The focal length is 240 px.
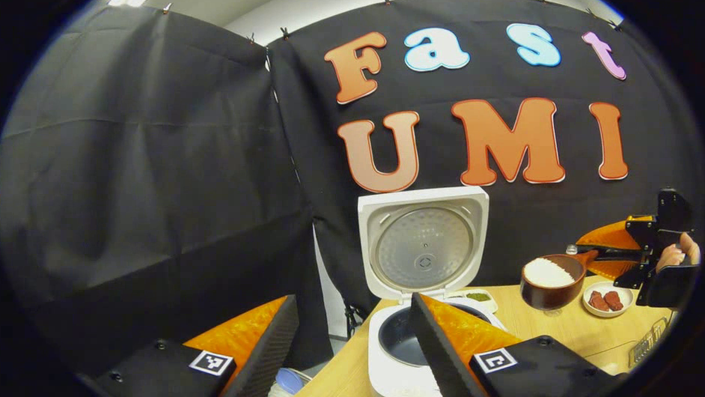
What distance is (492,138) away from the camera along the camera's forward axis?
24.29 inches

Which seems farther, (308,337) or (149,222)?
(308,337)

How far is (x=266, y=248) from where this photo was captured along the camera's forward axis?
2.564 feet

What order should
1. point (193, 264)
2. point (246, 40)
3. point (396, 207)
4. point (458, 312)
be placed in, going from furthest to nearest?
point (246, 40), point (193, 264), point (396, 207), point (458, 312)

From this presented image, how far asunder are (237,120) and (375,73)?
54.8 centimetres

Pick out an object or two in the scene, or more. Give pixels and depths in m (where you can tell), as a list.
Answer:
- rice cooker (411, 373): 0.243 m
- spoon (551, 279)

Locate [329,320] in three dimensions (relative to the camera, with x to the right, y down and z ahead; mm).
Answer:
(-129, 802, 1222)

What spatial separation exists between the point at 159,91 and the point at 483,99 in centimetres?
97.8

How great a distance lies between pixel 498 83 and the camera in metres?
0.564

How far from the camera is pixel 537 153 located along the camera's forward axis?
0.550 m

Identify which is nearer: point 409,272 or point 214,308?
point 409,272

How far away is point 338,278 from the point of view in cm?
112.5

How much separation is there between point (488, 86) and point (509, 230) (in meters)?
0.521

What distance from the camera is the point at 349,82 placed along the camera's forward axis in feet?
2.794

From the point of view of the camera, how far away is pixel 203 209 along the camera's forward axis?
56.0cm

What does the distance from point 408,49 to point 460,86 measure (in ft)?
0.863

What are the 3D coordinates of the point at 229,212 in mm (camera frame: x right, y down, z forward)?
(-367, 46, 646)

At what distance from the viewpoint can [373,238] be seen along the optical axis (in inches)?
16.59
